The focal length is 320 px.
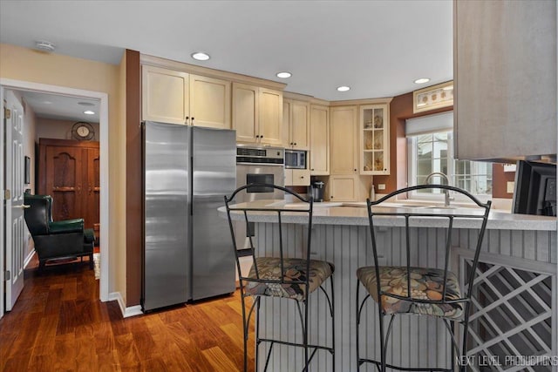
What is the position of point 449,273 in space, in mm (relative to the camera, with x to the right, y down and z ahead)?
(704, 364, 1312)

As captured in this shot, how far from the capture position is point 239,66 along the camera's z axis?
10.6 feet

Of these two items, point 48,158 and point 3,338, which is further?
point 48,158

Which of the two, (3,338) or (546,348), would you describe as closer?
(546,348)

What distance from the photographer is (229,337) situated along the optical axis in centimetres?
239

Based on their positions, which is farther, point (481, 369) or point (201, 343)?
point (201, 343)

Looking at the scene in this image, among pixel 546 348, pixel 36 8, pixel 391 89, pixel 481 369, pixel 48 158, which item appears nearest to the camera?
pixel 546 348

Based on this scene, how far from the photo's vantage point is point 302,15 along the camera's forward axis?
2.25m

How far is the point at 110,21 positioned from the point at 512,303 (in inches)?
116

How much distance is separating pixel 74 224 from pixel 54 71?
2.11 metres

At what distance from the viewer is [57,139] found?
5.68 meters

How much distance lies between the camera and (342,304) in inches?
66.0

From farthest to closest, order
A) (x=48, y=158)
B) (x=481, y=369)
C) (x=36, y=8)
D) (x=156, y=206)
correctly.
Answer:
(x=48, y=158)
(x=156, y=206)
(x=36, y=8)
(x=481, y=369)

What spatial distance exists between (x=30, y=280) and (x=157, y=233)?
2.19 m

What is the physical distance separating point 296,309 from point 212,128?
6.74ft

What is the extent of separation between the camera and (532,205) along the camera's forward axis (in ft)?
4.65

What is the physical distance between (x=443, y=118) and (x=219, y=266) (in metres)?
3.24

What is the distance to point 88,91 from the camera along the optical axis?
3.04m

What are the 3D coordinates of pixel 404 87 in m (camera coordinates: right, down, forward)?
(1.57, -1.24, 3.98)

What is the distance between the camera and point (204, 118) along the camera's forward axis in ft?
10.8

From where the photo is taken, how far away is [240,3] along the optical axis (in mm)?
2102

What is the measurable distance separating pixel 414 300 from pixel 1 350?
2.70 meters

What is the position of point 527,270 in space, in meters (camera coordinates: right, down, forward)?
(0.96, 0.33, 1.22)
